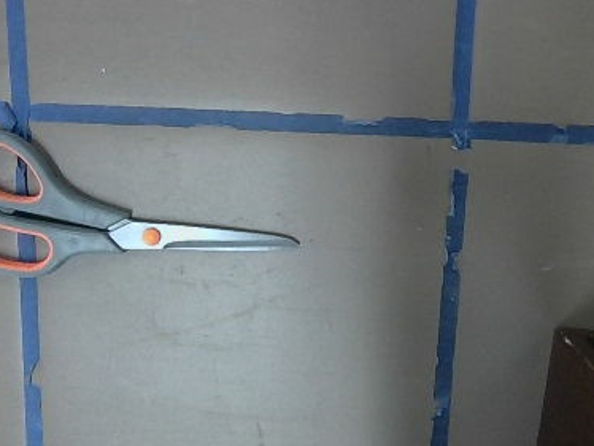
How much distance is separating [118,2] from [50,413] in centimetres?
24.1

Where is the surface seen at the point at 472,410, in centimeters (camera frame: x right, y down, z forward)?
(10.1, 10.8, 41.9)

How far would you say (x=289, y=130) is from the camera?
0.40 m

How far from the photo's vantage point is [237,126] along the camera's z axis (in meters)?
0.40

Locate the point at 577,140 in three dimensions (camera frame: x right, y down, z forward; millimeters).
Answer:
(149, -44, 388)

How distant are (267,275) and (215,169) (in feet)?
0.22

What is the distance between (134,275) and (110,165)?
0.207 ft

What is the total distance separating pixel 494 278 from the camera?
405mm

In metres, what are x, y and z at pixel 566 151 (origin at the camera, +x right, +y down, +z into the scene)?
(0.144, -0.038, 0.390)

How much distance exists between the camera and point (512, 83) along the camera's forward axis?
386 millimetres

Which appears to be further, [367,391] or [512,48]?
[367,391]

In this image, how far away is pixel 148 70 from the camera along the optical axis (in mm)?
398

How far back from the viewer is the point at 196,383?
0.43 metres

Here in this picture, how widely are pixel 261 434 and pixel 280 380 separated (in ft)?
0.12

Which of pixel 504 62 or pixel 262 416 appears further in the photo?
pixel 262 416

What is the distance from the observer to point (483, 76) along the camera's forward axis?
1.266 feet

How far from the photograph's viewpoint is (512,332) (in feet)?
1.34

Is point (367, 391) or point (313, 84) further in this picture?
point (367, 391)

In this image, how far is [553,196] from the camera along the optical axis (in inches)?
15.53

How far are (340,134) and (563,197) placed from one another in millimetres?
125
